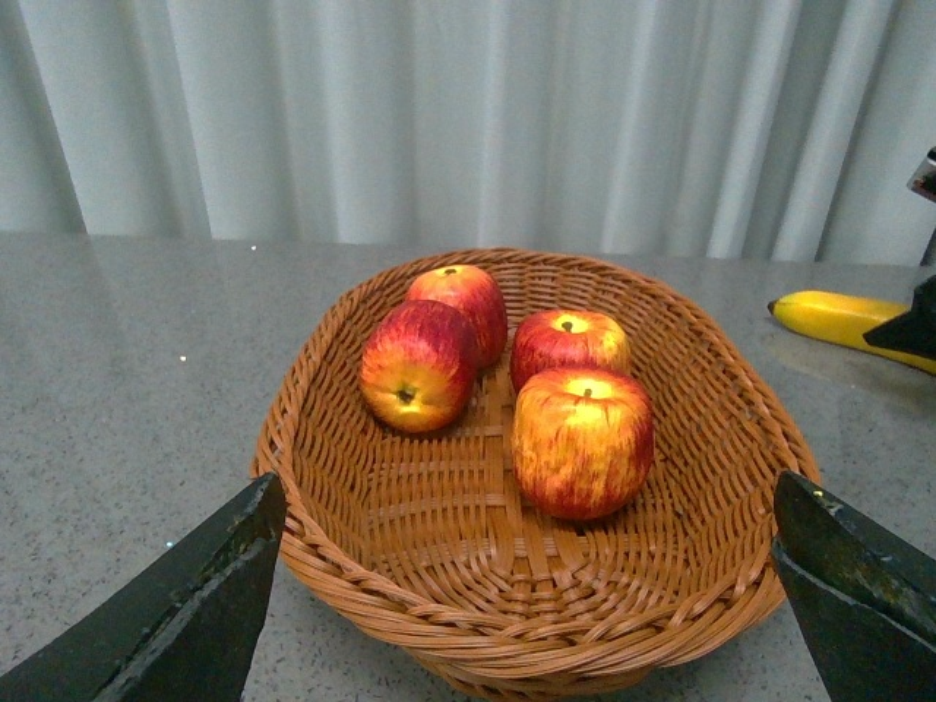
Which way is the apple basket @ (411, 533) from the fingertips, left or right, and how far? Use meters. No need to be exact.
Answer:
left: 0.03 meters
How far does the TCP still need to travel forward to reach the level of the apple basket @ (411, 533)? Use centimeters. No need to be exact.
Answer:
12 centimeters
